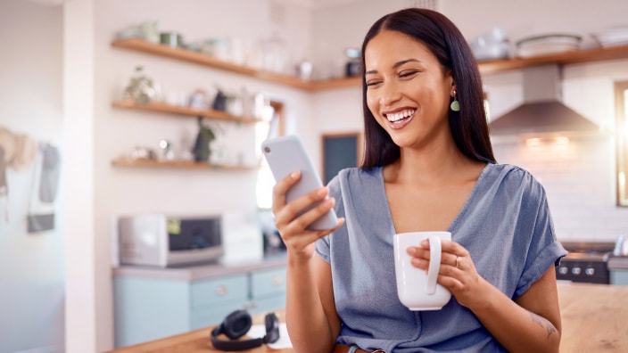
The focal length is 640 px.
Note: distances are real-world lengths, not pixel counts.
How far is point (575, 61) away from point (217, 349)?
13.5 feet

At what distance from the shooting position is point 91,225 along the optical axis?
4004 millimetres

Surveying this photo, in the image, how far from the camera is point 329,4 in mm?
6094

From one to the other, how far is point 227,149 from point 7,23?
1.78 metres

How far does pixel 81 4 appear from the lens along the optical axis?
161 inches

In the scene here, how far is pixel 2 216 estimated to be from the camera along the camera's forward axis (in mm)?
4406

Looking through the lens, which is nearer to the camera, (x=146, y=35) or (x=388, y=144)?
(x=388, y=144)

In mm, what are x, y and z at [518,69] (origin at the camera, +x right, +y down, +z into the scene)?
(1616, -841, 5039)

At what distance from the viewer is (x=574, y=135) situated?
467 cm

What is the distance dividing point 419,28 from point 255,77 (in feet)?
13.8

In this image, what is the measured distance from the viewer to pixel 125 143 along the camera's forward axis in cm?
426

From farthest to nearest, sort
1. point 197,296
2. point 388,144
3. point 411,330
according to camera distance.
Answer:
point 197,296 → point 388,144 → point 411,330

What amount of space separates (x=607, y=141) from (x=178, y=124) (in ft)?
10.4

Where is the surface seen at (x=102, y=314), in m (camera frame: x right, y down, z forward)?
(-1.33, 0.86, 4.00)

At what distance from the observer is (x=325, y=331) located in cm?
125

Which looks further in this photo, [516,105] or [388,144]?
[516,105]

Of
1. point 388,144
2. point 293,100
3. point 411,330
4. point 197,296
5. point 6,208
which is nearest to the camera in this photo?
point 411,330

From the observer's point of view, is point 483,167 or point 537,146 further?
point 537,146

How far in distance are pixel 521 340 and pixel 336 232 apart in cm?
41

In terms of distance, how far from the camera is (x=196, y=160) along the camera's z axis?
4.63 metres

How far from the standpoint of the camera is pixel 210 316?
384cm

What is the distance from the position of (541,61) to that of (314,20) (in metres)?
2.32

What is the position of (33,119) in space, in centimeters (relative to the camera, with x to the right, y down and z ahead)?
(-203, -41, 462)
